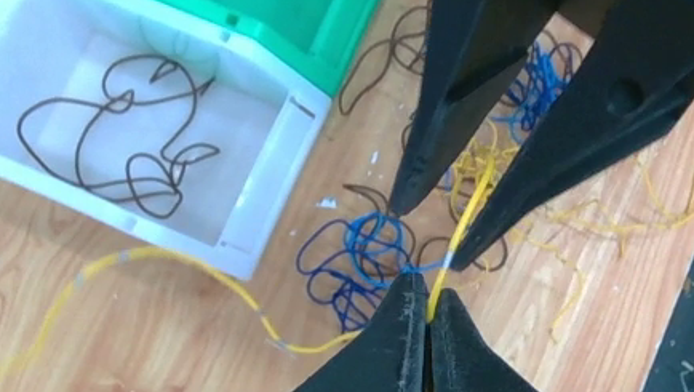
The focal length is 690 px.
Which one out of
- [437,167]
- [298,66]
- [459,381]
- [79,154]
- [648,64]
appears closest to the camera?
[459,381]

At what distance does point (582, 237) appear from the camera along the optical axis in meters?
0.423

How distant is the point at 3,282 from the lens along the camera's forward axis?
45.0cm

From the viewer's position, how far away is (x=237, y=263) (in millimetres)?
401

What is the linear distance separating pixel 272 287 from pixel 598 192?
0.704 ft

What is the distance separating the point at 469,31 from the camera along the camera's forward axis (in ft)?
0.511

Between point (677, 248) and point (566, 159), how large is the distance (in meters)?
0.307

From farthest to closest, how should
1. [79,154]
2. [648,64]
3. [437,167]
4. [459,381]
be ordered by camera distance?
[79,154], [437,167], [648,64], [459,381]

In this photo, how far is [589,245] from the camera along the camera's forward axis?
422 millimetres

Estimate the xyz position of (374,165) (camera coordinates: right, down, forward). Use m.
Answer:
(0.019, -0.019, 0.445)

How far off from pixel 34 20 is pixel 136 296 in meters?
0.171

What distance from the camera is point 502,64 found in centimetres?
18.4

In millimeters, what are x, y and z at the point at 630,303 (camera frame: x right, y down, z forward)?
(178, 67, 412)

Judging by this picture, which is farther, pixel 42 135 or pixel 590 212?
pixel 42 135

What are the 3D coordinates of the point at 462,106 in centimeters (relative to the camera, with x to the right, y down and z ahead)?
(3.1, -2.4, 18.0)

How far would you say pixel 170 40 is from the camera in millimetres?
418

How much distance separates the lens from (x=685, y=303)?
0.413m

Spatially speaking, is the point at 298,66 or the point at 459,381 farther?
the point at 298,66

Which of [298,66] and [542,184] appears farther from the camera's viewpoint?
[298,66]

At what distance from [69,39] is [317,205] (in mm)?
184

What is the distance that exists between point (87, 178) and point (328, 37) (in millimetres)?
176

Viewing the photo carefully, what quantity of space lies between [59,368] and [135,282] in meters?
0.067

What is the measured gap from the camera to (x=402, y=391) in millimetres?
86
